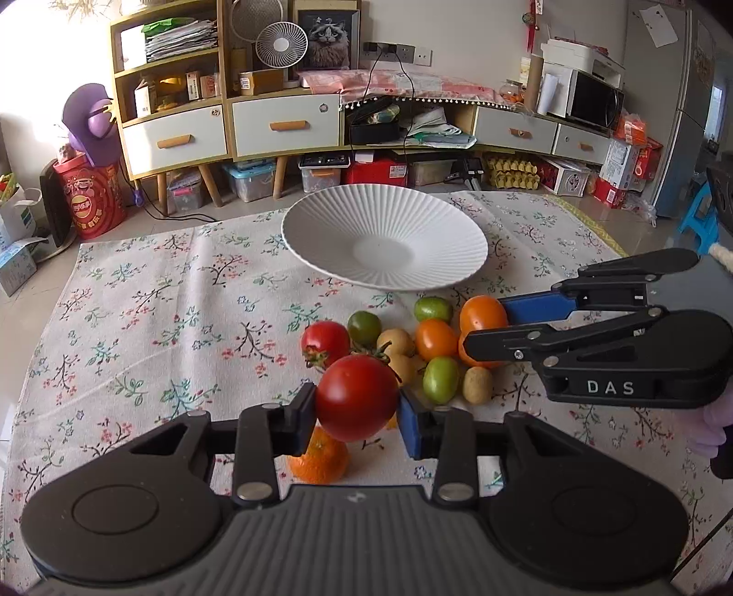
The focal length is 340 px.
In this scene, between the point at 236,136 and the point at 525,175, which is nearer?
the point at 236,136

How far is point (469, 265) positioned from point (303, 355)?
0.570 feet

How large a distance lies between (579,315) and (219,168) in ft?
3.996

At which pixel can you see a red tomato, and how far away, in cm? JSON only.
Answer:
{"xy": [357, 399], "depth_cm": 12.8}

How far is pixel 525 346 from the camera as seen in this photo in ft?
0.485

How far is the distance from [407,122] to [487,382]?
119.9 centimetres

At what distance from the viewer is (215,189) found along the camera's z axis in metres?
1.120

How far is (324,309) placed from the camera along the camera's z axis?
0.300 m

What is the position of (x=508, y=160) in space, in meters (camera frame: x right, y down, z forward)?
(0.705, -0.705, 1.346)

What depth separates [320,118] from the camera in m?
1.012

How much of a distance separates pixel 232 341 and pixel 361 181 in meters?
1.088

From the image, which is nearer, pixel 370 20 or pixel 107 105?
pixel 107 105

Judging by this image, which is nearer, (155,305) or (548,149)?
(155,305)

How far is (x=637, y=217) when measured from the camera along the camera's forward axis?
1.422 m

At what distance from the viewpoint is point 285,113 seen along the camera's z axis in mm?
968

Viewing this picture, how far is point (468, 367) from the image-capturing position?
254mm

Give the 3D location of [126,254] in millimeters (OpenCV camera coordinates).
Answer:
(-297, -77, 366)

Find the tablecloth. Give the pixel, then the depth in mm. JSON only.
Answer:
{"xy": [152, 321], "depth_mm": 281}

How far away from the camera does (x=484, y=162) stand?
1323 millimetres
